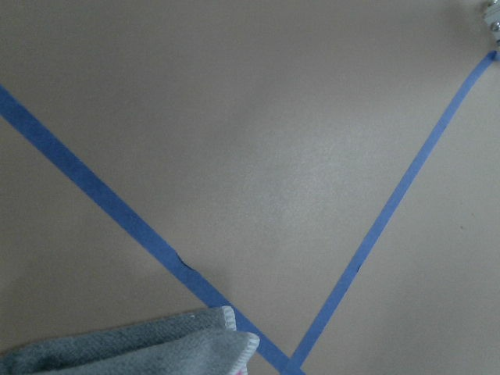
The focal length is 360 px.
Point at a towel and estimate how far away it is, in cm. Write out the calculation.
Position in the image: (200, 343)
Edge pixels: (44, 340), (258, 340)
Apparent span = 258 - 44 = 214 px
Actual span ≈ 10.4 cm
Distance = focal length * actual span / apparent span = 360 * 10.4 / 214 = 17.5 cm
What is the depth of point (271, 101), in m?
0.236
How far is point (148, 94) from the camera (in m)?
0.200
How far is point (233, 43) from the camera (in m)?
0.227
